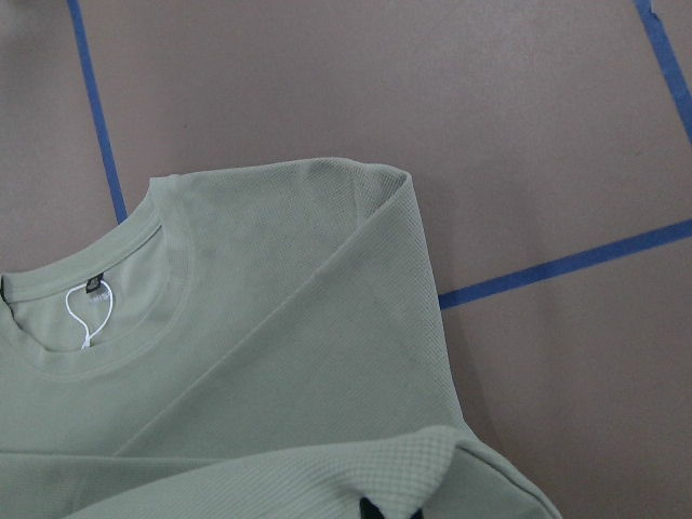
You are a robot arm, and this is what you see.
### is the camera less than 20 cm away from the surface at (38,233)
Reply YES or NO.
NO.

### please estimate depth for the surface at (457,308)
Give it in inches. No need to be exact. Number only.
13

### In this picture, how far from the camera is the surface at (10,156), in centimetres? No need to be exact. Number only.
43

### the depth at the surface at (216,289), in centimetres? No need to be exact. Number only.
37

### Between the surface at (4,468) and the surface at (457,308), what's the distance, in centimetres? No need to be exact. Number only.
39

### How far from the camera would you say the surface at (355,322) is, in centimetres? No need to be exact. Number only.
34

